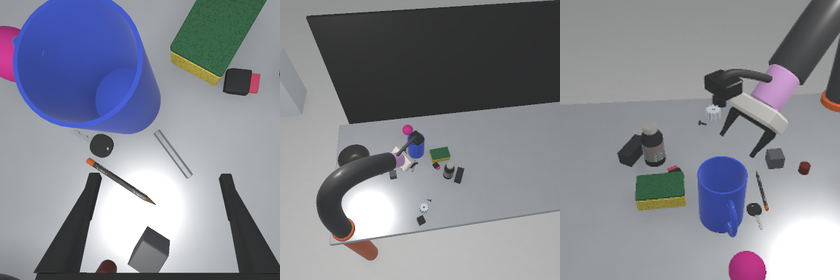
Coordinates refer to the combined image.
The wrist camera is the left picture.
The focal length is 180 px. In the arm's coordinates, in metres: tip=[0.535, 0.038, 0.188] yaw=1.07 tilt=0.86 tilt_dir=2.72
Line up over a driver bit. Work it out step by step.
Driver bit: pixel (173, 154)
Where the gripper would land if it went straight down: (168, 160)
Error right in the image ≈ 0.006 m
Error up in the image ≈ 0.008 m
Image right, in the arm's axes = (cos(yaw), sin(yaw)) = (cos(1.07), sin(1.07)) = (0.480, 0.877)
Image up, in the arm's axes = (-sin(yaw), cos(yaw)) = (-0.877, 0.480)
Move = error right × image right + error up × image up = 0.006 × (0.480, 0.877) + 0.008 × (-0.877, 0.480) = (-0.004, 0.009) m
Target = tip + move = (0.535, 0.038) + (-0.004, 0.009) = (0.531, 0.047) m
Distance to move = √((-0.004)² + 0.009²) = 0.010 m
Already lined up (within 0.02 m)? 0.010 < 0.02, so yes
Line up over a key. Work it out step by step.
Key: pixel (97, 143)
Where the gripper would land if it went straight down: (168, 160)
Error right in the image ≈ -0.085 m
Error up in the image ≈ 0.018 m
Image right, in the arm's axes = (cos(yaw), sin(yaw)) = (cos(1.07), sin(1.07)) = (0.480, 0.877)
Image up, in the arm's axes = (-sin(yaw), cos(yaw)) = (-0.877, 0.480)
Move = error right × image right + error up × image up = -0.085 × (0.480, 0.877) + 0.018 × (-0.877, 0.480) = (-0.057, -0.066) m
Target = tip + move = (0.535, 0.038) + (-0.057, -0.066) = (0.478, -0.028) m
Distance to move = √((-0.057)² + (-0.066)²) = 0.087 m
Already lined up (within 0.02 m)? 0.087 ≥ 0.02, so no
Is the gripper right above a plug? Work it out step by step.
Plug: pixel (241, 81)
Where the gripper would land if it went straight down: (168, 160)
Error right in the image ≈ 0.079 m
Error up in the image ≈ 0.088 m
Image right, in the arm's axes = (cos(yaw), sin(yaw)) = (cos(1.07), sin(1.07)) = (0.480, 0.877)
Image up, in the arm's axes = (-sin(yaw), cos(yaw)) = (-0.877, 0.480)
Move = error right × image right + error up × image up = 0.079 × (0.480, 0.877) + 0.088 × (-0.877, 0.480) = (-0.039, 0.112) m
Target = tip + move = (0.535, 0.038) + (-0.039, 0.112) = (0.496, 0.150) m
Distance to move = √((-0.039)² + 0.112²) = 0.119 m
Lined up (within 0.02 m)? 0.119 ≥ 0.02, so no
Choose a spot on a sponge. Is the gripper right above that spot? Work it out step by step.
Sponge: pixel (213, 36)
Where the gripper would land if it went straight down: (168, 160)
Error right in the image ≈ 0.045 m
Error up in the image ≈ 0.125 m
Image right, in the arm's axes = (cos(yaw), sin(yaw)) = (cos(1.07), sin(1.07)) = (0.480, 0.877)
Image up, in the arm's axes = (-sin(yaw), cos(yaw)) = (-0.877, 0.480)
Move = error right × image right + error up × image up = 0.045 × (0.480, 0.877) + 0.125 × (-0.877, 0.480) = (-0.088, 0.099) m
Target = tip + move = (0.535, 0.038) + (-0.088, 0.099) = (0.447, 0.137) m
Distance to move = √((-0.088)² + 0.099²) = 0.132 m
Lined up (within 0.02 m)? 0.132 ≥ 0.02, so no
